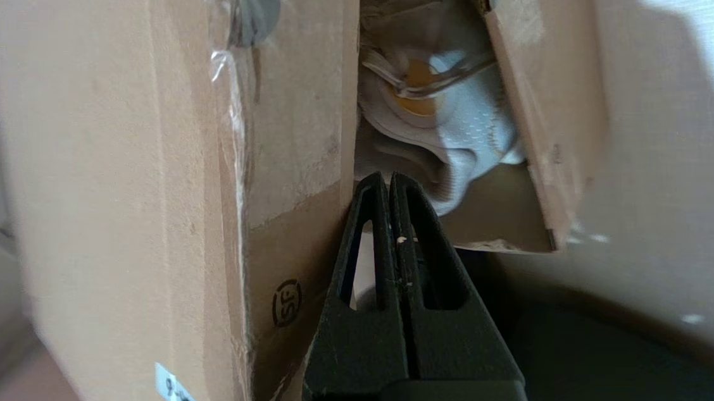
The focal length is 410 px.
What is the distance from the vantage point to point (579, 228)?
348 millimetres

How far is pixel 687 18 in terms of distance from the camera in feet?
0.69

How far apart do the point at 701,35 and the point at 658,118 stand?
0.05 metres

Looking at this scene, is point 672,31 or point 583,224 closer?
point 672,31

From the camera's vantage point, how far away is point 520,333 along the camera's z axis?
38.4 cm

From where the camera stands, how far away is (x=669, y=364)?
0.35 meters

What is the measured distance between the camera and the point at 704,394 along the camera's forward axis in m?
0.34

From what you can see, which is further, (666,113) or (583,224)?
(583,224)

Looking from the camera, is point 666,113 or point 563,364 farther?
point 563,364

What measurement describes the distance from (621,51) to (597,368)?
0.27m

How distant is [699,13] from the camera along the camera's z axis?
208 mm

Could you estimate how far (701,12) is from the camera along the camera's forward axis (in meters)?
0.21

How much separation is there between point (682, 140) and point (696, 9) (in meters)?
0.08

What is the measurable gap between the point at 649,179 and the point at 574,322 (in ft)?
0.53

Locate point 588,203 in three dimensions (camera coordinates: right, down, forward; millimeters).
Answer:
(185, 3, 326)

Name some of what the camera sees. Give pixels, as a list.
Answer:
- shoes (452, 133)

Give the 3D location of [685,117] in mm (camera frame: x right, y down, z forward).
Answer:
(198, -50, 244)

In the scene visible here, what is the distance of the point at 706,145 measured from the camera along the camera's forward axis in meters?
0.25
